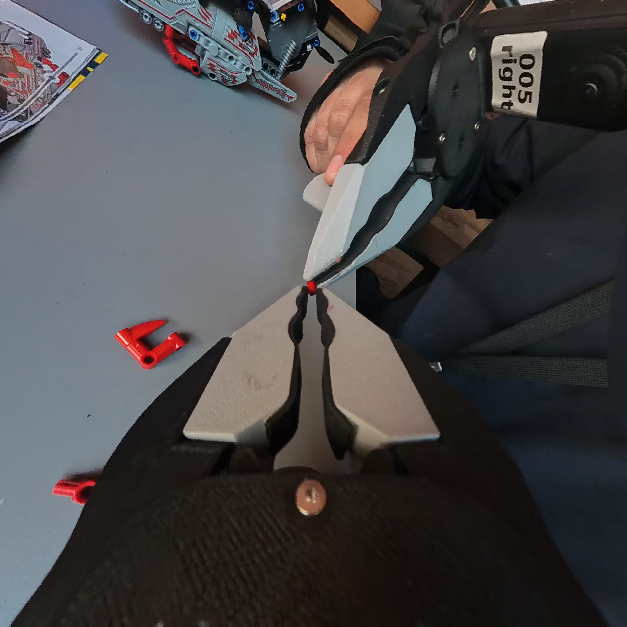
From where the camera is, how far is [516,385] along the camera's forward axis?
0.596ft

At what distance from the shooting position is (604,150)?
20.8cm

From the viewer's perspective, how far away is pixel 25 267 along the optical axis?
12.8 cm

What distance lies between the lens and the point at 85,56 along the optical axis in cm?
19.1

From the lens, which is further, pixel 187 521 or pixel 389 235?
pixel 389 235

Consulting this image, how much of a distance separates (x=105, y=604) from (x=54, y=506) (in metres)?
0.102

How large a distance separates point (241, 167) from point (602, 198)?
28.0cm

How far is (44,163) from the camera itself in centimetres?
15.0

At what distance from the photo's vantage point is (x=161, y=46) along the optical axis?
23.7cm

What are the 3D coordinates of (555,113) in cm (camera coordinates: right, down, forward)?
(12.8, -10.6, 13.9)

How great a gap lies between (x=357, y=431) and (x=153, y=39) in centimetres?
35.7

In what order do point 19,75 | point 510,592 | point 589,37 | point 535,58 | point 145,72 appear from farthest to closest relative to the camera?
point 145,72, point 19,75, point 535,58, point 589,37, point 510,592

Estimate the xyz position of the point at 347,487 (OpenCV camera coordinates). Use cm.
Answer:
(0.7, 3.4, 5.1)

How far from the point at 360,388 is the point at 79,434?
0.126 meters

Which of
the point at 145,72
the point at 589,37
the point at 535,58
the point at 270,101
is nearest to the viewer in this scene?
the point at 589,37

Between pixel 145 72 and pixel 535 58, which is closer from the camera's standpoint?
pixel 535 58

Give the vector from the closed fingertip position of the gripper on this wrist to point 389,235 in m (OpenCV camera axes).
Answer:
(0.047, -0.033, 0.009)

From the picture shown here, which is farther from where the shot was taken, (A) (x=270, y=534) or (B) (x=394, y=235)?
(B) (x=394, y=235)

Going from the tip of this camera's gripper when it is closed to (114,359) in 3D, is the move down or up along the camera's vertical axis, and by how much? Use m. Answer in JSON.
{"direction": "down", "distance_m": 0.038}

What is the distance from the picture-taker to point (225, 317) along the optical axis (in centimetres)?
17.0

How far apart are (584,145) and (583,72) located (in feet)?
0.578

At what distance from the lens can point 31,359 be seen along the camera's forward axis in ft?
0.383

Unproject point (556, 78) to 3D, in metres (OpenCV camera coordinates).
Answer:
(0.119, -0.115, 0.129)

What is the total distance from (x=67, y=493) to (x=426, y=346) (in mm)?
246

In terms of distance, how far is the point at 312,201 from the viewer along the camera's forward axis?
167 mm

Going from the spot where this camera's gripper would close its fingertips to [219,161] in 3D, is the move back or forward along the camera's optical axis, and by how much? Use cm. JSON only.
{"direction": "forward", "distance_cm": 6.6}

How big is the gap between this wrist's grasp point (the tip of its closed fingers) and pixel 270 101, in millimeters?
264
